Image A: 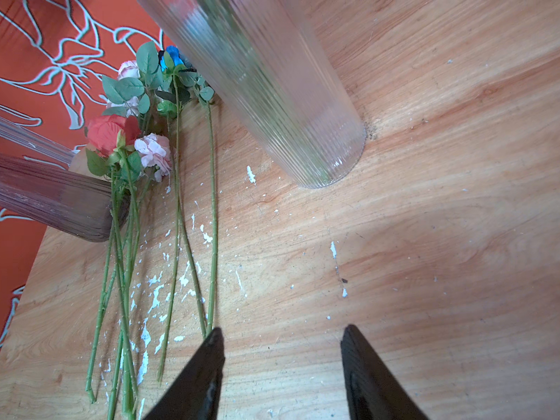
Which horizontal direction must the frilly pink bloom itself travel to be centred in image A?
right
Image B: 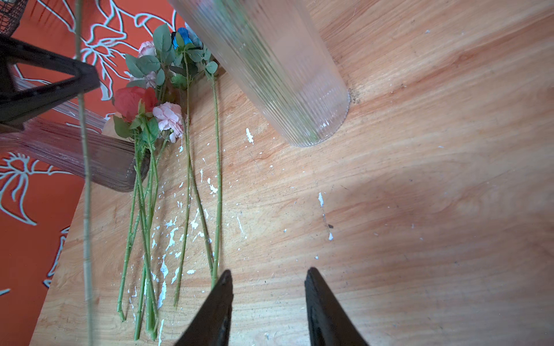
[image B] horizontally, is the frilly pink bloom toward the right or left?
left
